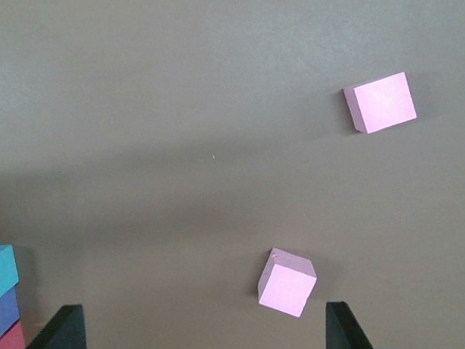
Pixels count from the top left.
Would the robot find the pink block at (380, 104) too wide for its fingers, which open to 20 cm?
No
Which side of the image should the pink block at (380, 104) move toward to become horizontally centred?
Left
